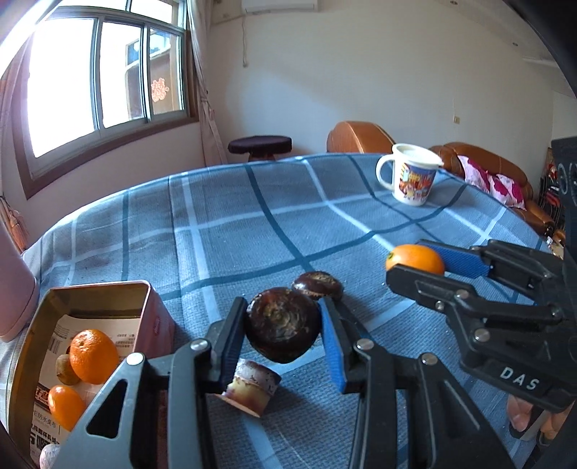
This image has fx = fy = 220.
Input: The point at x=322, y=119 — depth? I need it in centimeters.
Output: about 202.5 centimeters
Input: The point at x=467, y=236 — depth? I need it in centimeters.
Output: about 26.6 centimeters
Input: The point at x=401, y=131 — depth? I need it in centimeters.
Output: about 194.3 centimeters
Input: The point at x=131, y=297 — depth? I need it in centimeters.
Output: about 15.2 centimeters
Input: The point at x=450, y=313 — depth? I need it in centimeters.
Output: about 7.7 centimeters
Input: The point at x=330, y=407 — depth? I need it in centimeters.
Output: about 11.3 centimeters
